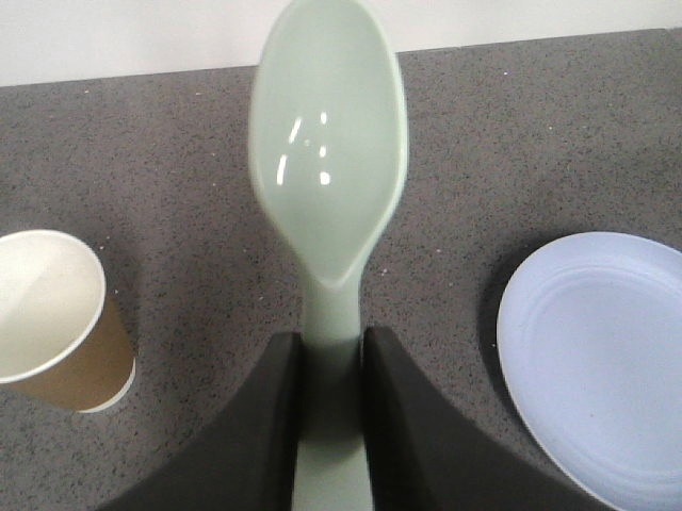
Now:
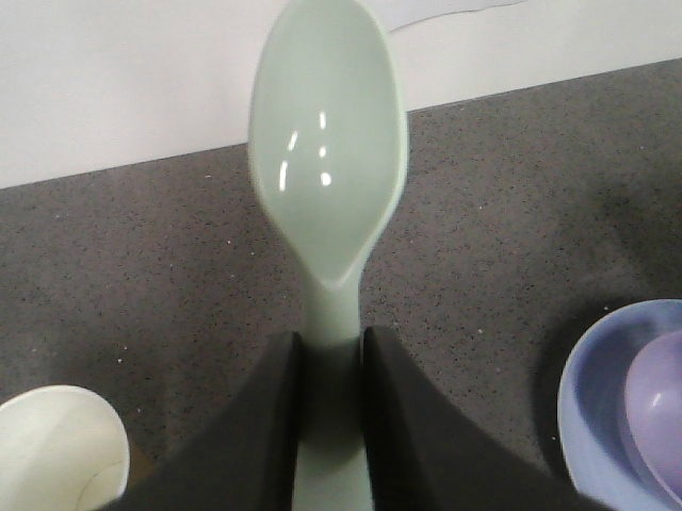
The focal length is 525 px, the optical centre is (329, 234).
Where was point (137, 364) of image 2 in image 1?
[118, 252]
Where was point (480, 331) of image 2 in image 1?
[438, 251]
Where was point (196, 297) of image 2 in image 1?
[178, 200]
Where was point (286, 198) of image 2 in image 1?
moved
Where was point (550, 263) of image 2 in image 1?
[510, 198]
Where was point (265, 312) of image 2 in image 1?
[242, 218]
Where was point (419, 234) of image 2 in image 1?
hidden
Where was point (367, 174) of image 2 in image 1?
moved
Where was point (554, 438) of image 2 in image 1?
[494, 345]
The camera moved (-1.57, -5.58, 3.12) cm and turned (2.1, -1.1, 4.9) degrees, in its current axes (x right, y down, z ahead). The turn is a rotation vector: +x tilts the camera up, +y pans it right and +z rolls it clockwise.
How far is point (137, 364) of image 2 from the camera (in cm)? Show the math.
In image 1: (118, 252)
Lens distortion: small
Without the rotation = (118, 252) rotated by (-2.1, 1.1, -4.9) degrees = (132, 289)
Parallax in y = 289 − 364 = -75 px
Pixels from centre = 289 − 234 = 55 px
Depth = (focal length × move down − pixels from centre × move ahead) / parallax = (525 × (-5.58) − 55 × 3.12) / (-75) = (-2929.5 − 171.6) / (-75) = -3101.1 / (-75) = 41.3 cm
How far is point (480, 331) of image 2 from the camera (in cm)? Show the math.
In image 1: (438, 251)
Lens distortion: small
Without the rotation = (438, 251) rotated by (-2.1, 1.1, -4.9) degrees = (451, 261)
Parallax in y = 261 − 331 = -70 px
Pixels from centre = 261 − 234 = 27 px
Depth = (focal length × move down − pixels from centre × move ahead) / parallax = (525 × (-5.58) − 27 × 3.12) / (-70) = (-2929.5 − 84.24) / (-70) = -3013.74 / (-70) = 43.1 cm
